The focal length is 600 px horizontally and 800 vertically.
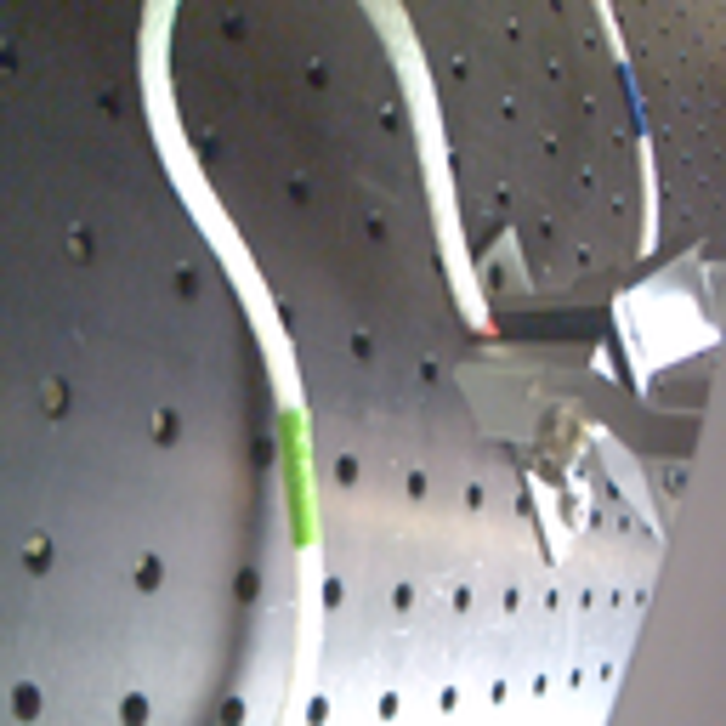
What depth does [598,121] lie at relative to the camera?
22.9cm

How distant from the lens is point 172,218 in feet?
0.419

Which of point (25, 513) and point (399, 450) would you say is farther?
point (399, 450)

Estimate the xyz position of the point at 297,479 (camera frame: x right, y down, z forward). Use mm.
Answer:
(-14, 20, 133)

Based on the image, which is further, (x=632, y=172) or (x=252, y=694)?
(x=632, y=172)

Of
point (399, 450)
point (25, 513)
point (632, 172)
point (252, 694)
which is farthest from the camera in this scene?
point (632, 172)

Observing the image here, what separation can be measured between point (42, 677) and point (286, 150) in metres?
0.108

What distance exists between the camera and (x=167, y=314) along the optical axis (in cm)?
12.7

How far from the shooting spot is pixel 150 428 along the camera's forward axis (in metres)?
0.124

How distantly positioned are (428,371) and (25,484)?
112mm

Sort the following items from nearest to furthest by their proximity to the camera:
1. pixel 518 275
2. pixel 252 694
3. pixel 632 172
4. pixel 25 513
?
pixel 25 513 < pixel 252 694 < pixel 518 275 < pixel 632 172

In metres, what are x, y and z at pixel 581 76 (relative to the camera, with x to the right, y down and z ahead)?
(0.091, -0.088, 0.222)

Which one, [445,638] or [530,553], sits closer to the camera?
[445,638]

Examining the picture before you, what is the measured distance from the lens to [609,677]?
0.231 metres

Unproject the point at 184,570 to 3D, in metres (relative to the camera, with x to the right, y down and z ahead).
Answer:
(-0.039, 0.035, 0.127)

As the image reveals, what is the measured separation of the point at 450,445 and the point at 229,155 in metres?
0.089

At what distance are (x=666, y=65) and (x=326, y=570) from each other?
264 mm

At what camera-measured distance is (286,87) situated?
0.476ft

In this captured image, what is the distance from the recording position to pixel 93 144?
0.117 m

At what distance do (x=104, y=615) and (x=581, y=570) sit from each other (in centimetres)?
17.3

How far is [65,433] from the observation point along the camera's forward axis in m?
0.113

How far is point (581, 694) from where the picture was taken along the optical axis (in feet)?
0.710

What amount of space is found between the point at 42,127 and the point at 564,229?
0.574 feet
